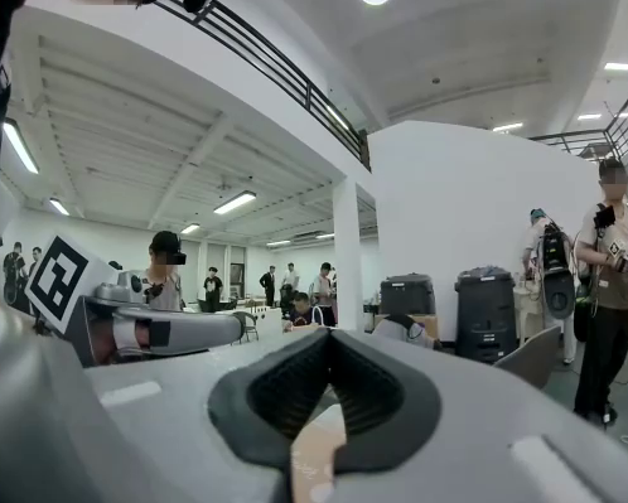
In terms of distance to the camera, between the surface at (293, 235) and the surface at (419, 158) the larger belongs to the surface at (293, 235).
The camera is separated from the surface at (471, 242) by 2.06 meters.
The distance of the surface at (370, 304) from the surface at (175, 109) is about 3.89 meters.
The segment joining the surface at (447, 290) and the surface at (419, 158) has a length of 2.08 meters.
